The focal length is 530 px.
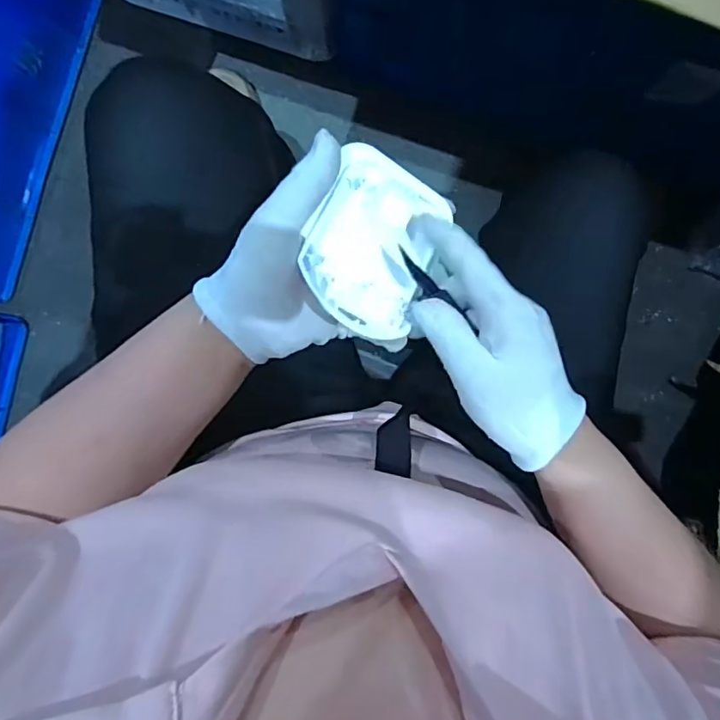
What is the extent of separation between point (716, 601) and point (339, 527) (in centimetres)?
24.7

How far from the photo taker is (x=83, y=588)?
9.73 inches

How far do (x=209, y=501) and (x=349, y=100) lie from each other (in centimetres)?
73.9

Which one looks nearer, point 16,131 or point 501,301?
point 501,301

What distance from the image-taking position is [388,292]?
32.9 centimetres

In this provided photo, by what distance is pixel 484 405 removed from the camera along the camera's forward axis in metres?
0.292

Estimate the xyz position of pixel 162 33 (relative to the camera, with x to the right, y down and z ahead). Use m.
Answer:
(-0.312, -0.532, 0.845)

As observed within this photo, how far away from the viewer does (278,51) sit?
2.748 feet

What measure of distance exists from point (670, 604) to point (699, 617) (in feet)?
0.077

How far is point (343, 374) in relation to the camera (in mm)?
470

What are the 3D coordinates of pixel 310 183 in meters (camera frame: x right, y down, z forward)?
(-0.025, -0.097, 0.283)

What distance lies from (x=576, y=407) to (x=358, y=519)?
13.1cm

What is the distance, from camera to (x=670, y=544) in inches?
12.62

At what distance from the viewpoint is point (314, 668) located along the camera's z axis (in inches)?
9.30

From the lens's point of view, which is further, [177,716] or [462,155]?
[462,155]

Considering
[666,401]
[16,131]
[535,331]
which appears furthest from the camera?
[666,401]

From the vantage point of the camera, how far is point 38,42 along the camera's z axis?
2.439 feet

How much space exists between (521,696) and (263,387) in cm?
29.1

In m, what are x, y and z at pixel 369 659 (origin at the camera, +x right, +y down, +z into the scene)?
(0.007, 0.124, 0.242)

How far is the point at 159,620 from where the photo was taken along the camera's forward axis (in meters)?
0.234

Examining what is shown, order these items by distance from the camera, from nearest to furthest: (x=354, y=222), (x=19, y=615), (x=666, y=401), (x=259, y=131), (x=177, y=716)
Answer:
(x=177, y=716) < (x=19, y=615) < (x=354, y=222) < (x=259, y=131) < (x=666, y=401)

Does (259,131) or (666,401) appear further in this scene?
(666,401)

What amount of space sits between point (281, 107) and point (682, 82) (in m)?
0.601
